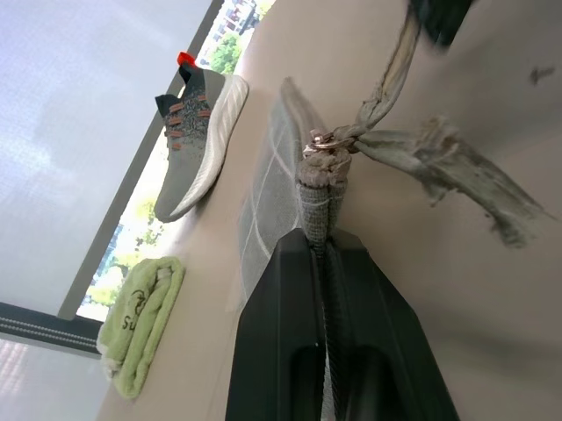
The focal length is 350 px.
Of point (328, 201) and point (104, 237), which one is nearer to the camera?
point (328, 201)

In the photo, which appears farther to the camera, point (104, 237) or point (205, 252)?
point (104, 237)

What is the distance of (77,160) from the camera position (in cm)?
66.6

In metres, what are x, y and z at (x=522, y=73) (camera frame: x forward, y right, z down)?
(0.127, 0.089, -0.052)

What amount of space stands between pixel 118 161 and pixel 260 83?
1.328ft

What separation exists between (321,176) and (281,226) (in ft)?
0.241

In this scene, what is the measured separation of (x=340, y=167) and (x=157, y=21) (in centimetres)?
82.8

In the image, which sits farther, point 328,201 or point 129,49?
point 129,49

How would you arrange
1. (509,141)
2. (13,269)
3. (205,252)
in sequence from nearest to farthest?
(509,141), (205,252), (13,269)

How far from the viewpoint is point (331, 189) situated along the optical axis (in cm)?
7.9

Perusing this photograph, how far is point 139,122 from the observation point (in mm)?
727

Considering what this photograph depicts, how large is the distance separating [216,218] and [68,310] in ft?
1.460

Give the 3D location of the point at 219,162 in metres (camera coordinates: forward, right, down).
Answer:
(0.436, -0.078, -0.064)

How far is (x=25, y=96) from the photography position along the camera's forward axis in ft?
1.994

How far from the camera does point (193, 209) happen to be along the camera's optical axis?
1.585 feet

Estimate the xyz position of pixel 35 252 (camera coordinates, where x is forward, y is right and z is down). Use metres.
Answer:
(0.626, -0.446, 0.070)

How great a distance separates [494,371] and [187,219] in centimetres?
43.9

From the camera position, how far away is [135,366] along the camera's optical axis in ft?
1.188

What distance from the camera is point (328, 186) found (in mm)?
78

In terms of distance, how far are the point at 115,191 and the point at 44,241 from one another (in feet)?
0.510

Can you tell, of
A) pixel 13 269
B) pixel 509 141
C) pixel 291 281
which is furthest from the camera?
pixel 13 269

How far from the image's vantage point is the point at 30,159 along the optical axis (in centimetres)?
61.8

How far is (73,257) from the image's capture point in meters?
0.661
